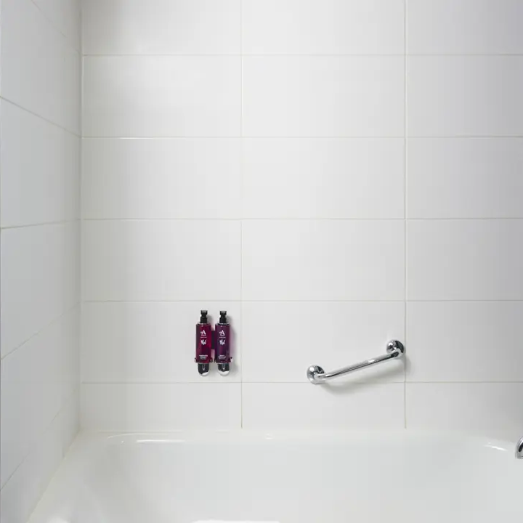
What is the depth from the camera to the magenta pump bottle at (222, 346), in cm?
236.7
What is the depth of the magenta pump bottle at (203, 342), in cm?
235.0
